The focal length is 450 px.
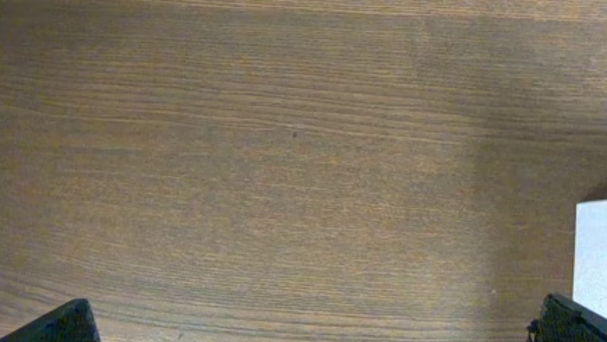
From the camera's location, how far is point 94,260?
38.0 cm

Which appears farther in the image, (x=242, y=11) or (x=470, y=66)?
(x=242, y=11)

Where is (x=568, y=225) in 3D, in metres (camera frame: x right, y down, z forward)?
(0.199, 0.041, 0.331)

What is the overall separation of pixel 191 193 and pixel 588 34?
1.127 feet

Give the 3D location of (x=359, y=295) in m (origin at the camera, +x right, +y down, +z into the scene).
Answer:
(0.043, 0.095, 0.346)

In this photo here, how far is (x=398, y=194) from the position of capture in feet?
1.155

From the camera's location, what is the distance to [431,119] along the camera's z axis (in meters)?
0.356

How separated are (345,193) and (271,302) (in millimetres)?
102

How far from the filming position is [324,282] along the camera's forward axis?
1.152 feet

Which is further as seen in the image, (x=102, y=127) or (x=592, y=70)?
(x=102, y=127)

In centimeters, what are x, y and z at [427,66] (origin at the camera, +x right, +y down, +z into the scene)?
(10.1, -8.5, 36.2)

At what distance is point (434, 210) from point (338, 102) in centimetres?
11.5

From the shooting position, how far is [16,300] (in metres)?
0.385

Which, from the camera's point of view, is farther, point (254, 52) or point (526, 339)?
point (254, 52)

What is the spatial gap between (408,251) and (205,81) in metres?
0.218

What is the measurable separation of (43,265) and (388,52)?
1.105ft

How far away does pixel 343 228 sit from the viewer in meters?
0.355

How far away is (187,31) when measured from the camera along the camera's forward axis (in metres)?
0.396

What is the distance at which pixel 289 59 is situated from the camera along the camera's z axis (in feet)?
1.246

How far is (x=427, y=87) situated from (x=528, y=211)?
123 millimetres

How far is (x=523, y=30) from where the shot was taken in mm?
355

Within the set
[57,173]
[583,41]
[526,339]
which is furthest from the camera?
[57,173]

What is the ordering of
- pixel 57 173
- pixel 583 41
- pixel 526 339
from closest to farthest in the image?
1. pixel 526 339
2. pixel 583 41
3. pixel 57 173
